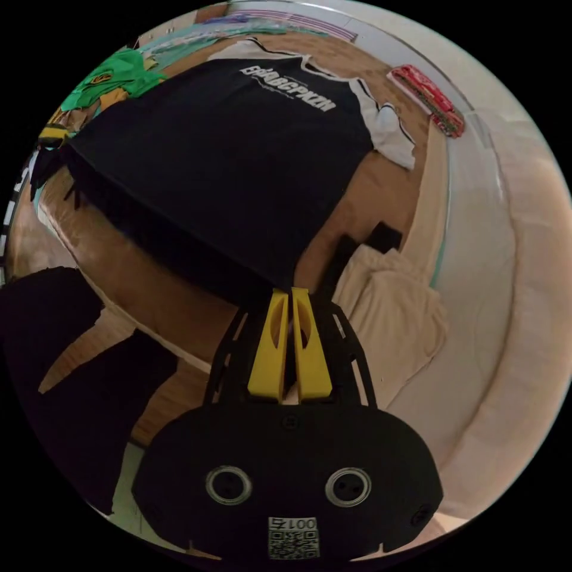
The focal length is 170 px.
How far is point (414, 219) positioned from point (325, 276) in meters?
0.34

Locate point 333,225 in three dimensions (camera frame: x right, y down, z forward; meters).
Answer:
(0.089, -0.129, 0.305)

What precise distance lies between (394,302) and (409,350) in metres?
0.14

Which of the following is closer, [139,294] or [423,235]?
[139,294]

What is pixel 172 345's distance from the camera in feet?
0.80

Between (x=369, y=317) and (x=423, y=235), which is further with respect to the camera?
(x=423, y=235)

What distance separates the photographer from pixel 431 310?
293 millimetres

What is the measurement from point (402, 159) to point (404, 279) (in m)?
0.38

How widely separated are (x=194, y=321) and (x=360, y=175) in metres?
0.45

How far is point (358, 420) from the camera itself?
0.143 feet

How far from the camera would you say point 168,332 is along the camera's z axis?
238 millimetres

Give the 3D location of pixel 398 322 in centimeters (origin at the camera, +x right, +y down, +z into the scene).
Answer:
(22.0, 5.9, 29.1)

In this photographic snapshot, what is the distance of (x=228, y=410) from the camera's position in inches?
1.86

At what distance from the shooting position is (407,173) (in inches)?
14.05

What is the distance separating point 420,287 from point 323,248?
21.8 cm

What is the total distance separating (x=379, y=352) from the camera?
0.29 m

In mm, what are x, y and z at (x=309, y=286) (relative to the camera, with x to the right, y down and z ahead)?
(38, -11, 302)

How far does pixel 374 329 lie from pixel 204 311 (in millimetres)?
295

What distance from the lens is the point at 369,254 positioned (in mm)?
282

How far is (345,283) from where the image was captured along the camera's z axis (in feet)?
0.95
